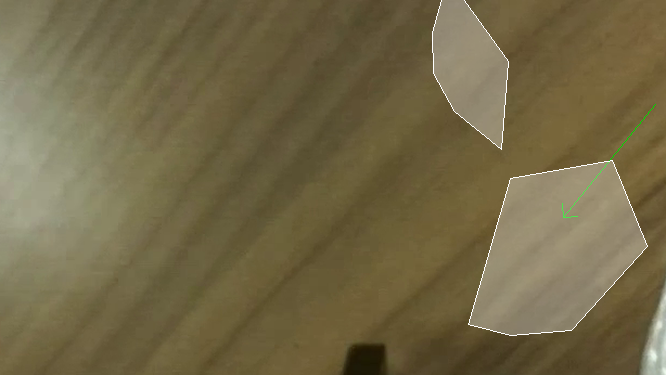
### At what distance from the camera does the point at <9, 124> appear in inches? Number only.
7.2

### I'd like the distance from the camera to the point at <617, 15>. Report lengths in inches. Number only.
5.6

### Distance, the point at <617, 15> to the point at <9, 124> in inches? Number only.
5.0

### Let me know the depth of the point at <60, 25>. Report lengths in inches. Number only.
6.9

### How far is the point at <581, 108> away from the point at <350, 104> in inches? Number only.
1.8

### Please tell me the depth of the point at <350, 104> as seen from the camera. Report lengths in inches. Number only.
6.3

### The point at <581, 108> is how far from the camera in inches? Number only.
5.8

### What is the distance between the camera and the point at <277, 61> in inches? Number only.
6.4

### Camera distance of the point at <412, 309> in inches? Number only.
6.4

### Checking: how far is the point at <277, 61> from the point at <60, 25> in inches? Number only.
1.8

